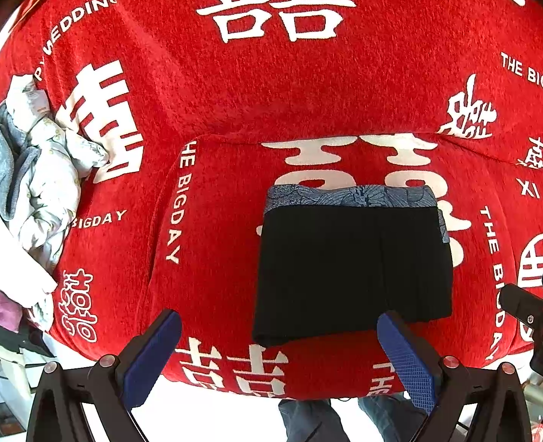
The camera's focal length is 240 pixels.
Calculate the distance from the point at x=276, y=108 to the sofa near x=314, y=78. about 90 mm
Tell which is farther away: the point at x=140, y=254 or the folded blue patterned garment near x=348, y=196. the point at x=140, y=254
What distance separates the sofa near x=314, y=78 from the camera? about 321 mm
